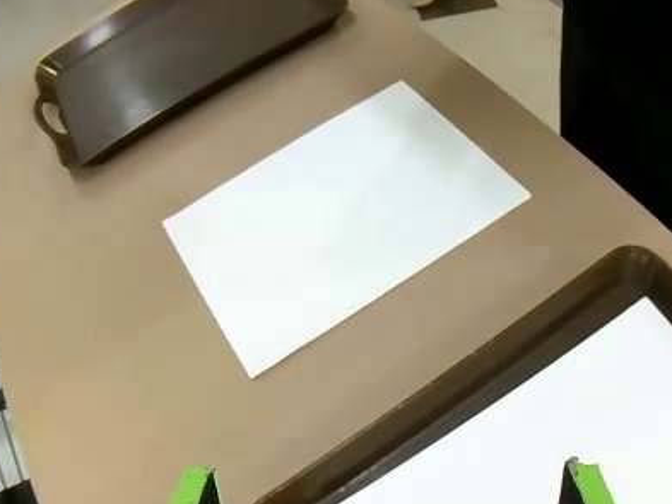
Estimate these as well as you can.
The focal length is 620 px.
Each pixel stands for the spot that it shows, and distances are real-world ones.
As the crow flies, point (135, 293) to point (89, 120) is 288 millimetres.
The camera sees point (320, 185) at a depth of 597 millimetres.
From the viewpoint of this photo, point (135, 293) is 577 millimetres away.
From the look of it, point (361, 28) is 725 millimetres from the camera.
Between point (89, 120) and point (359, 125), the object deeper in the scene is point (89, 120).
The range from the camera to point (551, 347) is 451 millimetres.
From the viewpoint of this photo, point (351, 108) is 648 millimetres away.
